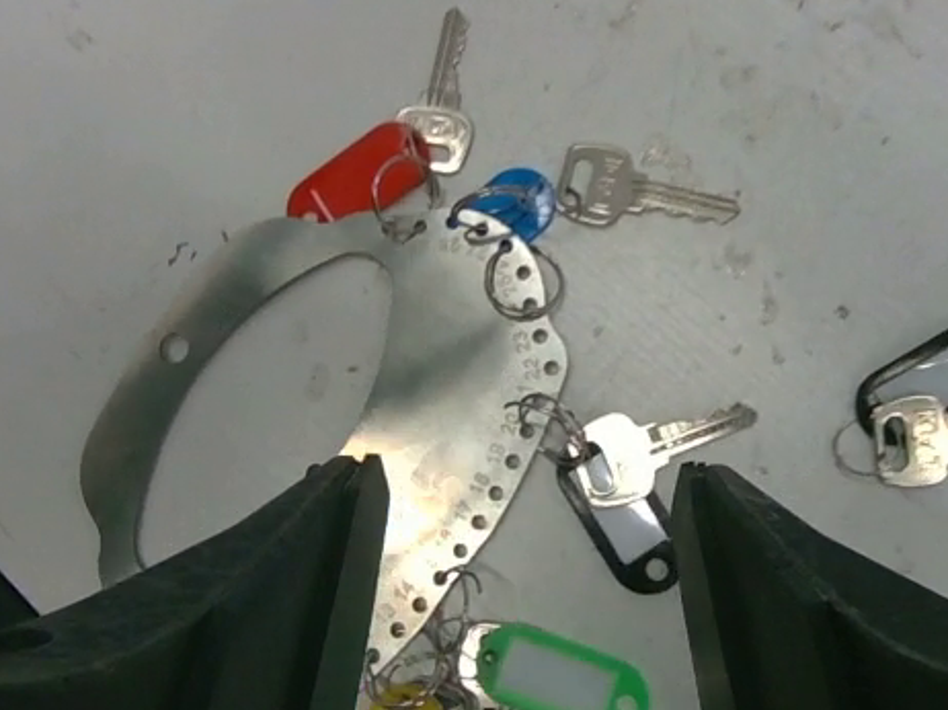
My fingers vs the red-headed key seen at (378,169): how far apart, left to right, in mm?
46 to the left

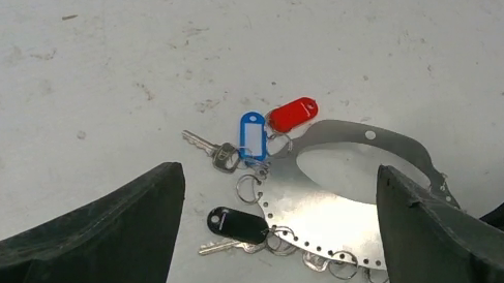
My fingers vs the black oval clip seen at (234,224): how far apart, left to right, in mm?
42 to the left

